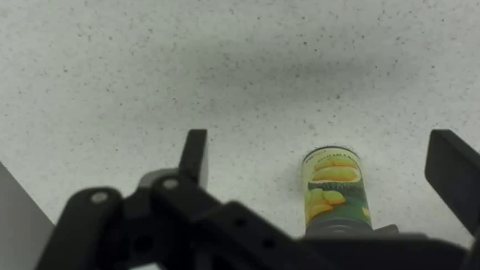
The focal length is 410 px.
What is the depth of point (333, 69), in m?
0.253
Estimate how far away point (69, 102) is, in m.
0.296
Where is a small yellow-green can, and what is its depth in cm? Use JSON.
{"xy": [337, 215], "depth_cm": 25.0}
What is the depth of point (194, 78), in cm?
27.0
